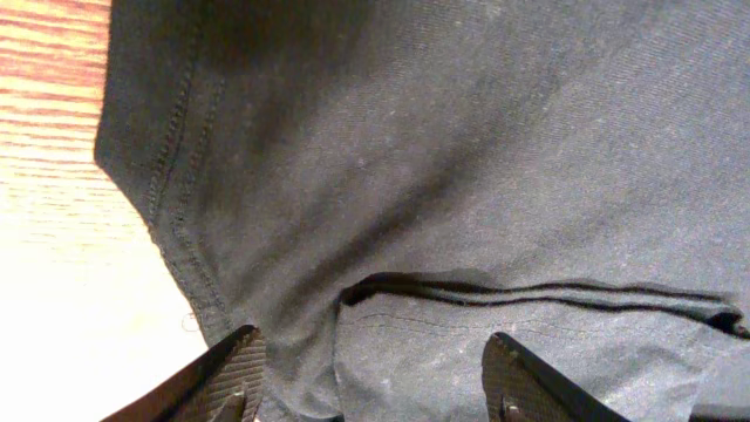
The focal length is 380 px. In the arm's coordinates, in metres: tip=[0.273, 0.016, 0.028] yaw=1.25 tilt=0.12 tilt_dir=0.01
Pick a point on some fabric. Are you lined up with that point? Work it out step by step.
Fabric: pixel (477, 147)
Spot straight below the gripper: (369, 246)
Offset right in the image ≈ 0.031 m
Offset up in the image ≈ 0.036 m
Image right, in the arm's axes = (cos(yaw), sin(yaw)) = (cos(1.25), sin(1.25)) = (0.315, 0.949)
Image up, in the arm's axes = (-sin(yaw), cos(yaw)) = (-0.949, 0.315)
Move = offset right * image right + offset up * image up = 0.031 * (0.315, 0.949) + 0.036 * (-0.949, 0.315) = (-0.024, 0.041) m
Goal = tip + move = (0.273, 0.016) + (-0.024, 0.041) = (0.249, 0.057) m
Length of the move = sqrt((-0.024)^2 + 0.041^2) = 0.048 m
Lined up (within 0.02 m)? 0.048 >= 0.02, so no
